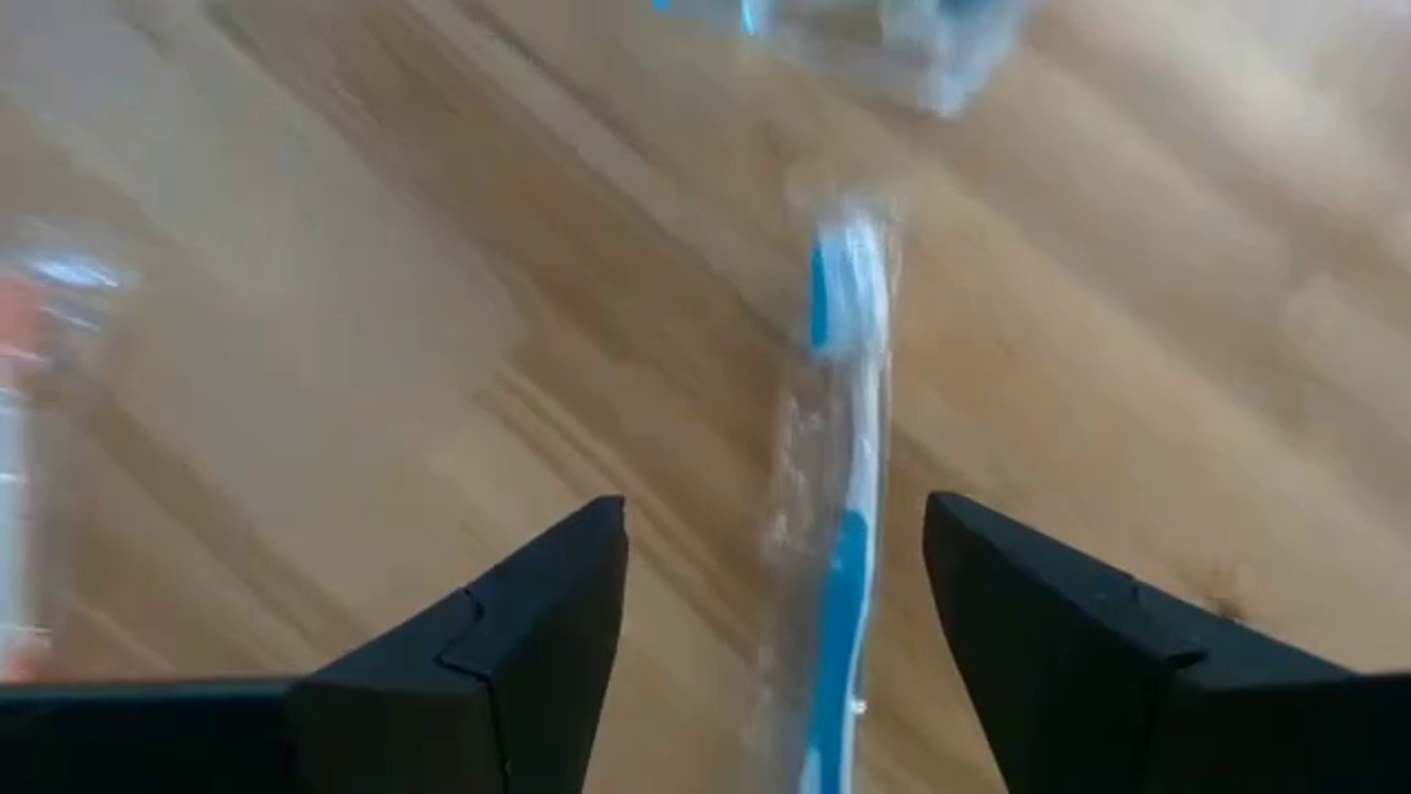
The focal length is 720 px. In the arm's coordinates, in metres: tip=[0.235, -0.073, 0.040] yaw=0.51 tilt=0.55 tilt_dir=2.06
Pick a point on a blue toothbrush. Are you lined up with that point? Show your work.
Blue toothbrush: at (838, 576)
Spot straight below the gripper: (764, 523)
Gap right in the image ≈ 0.016 m
Gap up in the image ≈ -0.012 m
Image right, in the arm's axes = (cos(yaw), sin(yaw)) = (cos(0.51), sin(0.51)) = (0.873, 0.488)
Image up, in the arm's axes = (-sin(yaw), cos(yaw)) = (-0.488, 0.873)
Move = gap right × image right + gap up × image up = 0.016 × (0.873, 0.488) + (-0.012) × (-0.488, 0.873) = (0.020, -0.003) m
Target = tip + move = (0.235, -0.073) + (0.020, -0.003) = (0.255, -0.076) m
Distance to move = √(0.020² + (-0.003)²) = 0.02022 m
Lined up (within 0.02 m)? 0.02022 ≥ 0.02, so no
